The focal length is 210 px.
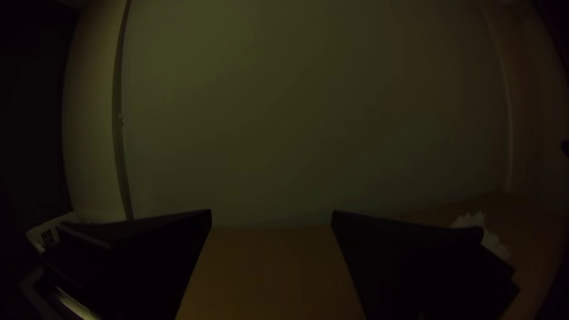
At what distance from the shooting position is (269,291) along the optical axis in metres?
0.299

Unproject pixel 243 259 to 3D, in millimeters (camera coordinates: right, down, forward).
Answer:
(-60, 211, 408)

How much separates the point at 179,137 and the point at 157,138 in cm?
9.0

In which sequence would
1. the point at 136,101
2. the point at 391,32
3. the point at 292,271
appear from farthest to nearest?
the point at 136,101
the point at 391,32
the point at 292,271

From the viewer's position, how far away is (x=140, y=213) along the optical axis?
25.41 inches

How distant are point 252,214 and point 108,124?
658 millimetres

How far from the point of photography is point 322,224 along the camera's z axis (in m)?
0.557

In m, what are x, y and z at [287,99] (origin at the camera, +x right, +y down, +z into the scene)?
(0.045, -0.177, 0.556)

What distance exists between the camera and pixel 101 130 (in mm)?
609

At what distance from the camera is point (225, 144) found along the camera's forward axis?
586 mm

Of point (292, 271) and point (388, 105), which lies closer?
point (292, 271)

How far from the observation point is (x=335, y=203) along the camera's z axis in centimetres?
59.3

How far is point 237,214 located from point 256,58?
1.554ft

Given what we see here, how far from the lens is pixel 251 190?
1.975ft

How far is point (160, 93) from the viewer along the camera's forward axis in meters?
0.573

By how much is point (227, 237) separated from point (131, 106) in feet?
1.834

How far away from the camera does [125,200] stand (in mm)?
648

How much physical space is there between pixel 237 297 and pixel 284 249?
0.588 feet

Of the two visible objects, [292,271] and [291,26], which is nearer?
[292,271]

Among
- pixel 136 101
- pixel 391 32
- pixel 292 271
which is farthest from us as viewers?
pixel 136 101

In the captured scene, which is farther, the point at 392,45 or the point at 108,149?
the point at 108,149

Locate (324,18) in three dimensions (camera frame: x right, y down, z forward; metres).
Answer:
(0.165, -0.452, 0.509)

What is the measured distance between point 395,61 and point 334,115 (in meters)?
0.299
